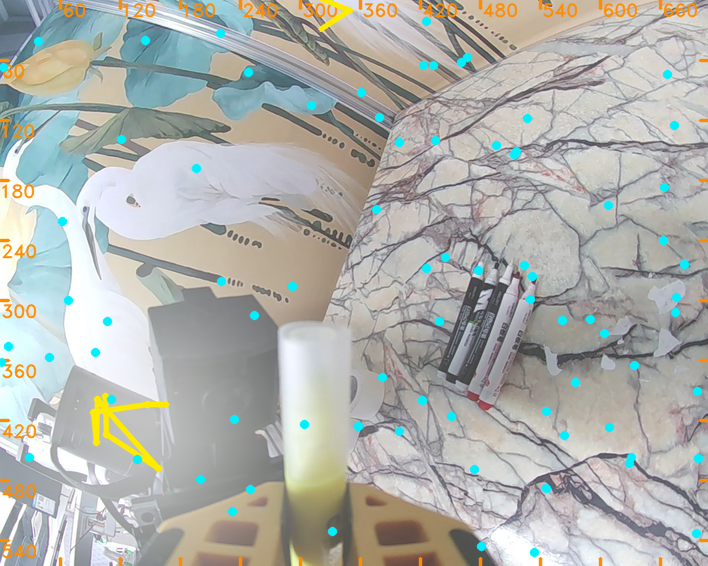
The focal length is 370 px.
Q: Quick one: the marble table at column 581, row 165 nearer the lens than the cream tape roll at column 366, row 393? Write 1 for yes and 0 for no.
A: 1
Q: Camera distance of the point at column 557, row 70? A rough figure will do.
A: about 33cm
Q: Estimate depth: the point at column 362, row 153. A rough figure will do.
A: about 81cm
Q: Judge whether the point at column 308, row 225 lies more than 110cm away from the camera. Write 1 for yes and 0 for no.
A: 0
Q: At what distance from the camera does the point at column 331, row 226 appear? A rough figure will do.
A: about 79cm
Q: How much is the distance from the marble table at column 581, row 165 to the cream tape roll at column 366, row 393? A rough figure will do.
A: about 37cm
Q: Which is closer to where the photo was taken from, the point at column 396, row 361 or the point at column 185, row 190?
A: the point at column 396, row 361
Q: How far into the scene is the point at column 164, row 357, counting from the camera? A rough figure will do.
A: about 10cm
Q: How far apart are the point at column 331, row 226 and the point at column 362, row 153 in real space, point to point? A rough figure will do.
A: about 19cm
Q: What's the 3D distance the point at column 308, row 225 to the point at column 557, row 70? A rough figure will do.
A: about 57cm
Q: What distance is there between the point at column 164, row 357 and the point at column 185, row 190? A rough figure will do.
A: about 65cm
